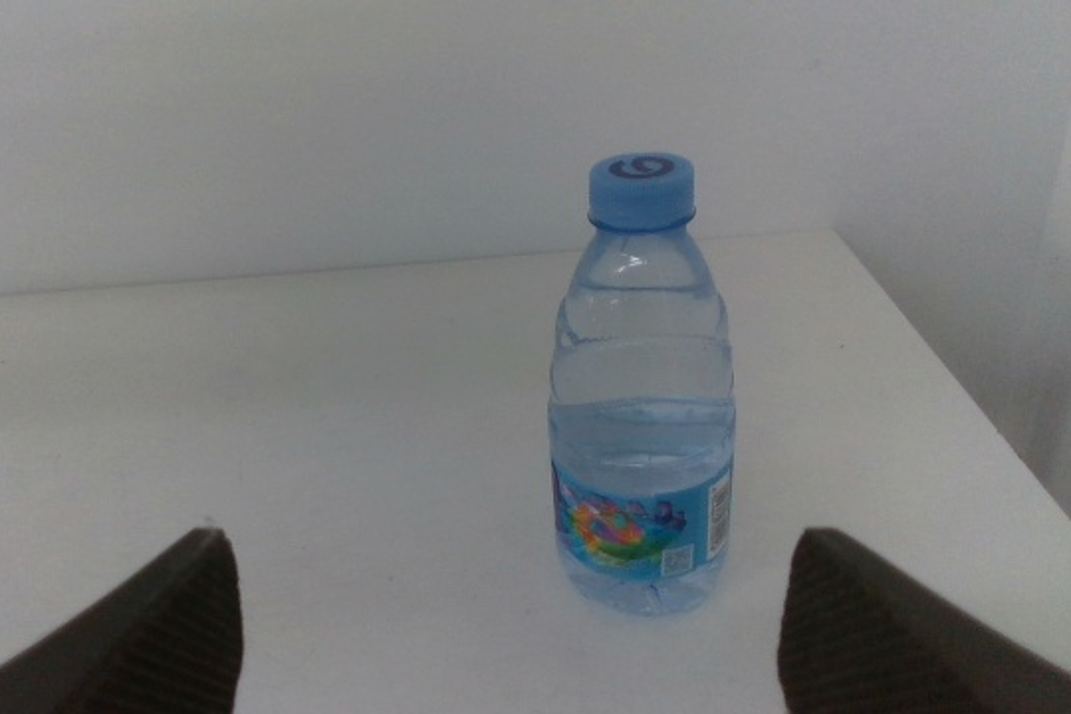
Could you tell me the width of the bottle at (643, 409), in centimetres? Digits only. 5.9
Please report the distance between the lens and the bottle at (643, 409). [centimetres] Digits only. 28.6
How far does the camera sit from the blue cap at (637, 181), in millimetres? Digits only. 253
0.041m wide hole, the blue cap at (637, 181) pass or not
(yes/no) Yes
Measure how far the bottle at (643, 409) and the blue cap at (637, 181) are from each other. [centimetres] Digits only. 7.4
